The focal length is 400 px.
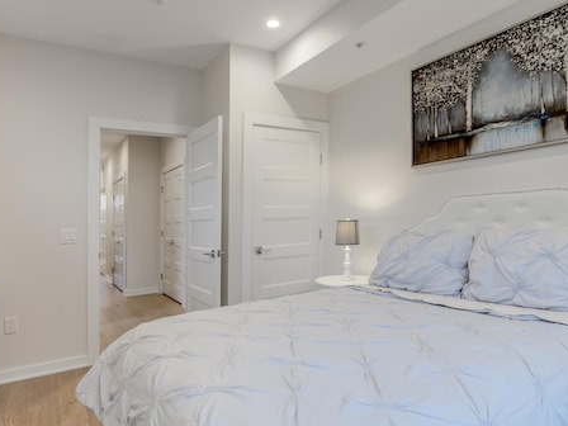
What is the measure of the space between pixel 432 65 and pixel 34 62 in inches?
122

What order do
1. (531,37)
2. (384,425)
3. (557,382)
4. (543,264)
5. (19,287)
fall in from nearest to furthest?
(384,425)
(557,382)
(543,264)
(531,37)
(19,287)

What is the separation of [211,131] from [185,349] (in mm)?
2299

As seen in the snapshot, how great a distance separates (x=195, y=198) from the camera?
3696 millimetres

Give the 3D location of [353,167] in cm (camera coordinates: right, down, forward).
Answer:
(62, -40, 355)

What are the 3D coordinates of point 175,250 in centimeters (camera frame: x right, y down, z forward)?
(-158, 54, 583)

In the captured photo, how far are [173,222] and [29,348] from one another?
9.48 ft

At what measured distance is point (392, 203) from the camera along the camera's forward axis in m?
3.14

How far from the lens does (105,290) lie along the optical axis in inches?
260

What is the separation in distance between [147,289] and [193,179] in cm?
331

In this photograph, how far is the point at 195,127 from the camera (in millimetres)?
3886

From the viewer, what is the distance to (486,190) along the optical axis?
8.12 ft

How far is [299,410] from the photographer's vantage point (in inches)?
36.7

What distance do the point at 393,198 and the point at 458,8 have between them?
54.0 inches

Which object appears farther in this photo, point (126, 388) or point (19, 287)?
point (19, 287)

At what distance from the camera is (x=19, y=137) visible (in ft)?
10.4

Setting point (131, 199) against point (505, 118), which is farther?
point (131, 199)

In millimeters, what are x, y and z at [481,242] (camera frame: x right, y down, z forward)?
(1091, 164, 2184)

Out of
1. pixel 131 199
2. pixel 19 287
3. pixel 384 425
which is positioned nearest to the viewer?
pixel 384 425

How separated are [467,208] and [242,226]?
5.65 ft

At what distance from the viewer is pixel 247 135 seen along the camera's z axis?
337cm

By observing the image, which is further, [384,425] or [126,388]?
[126,388]

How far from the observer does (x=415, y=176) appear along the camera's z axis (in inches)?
116
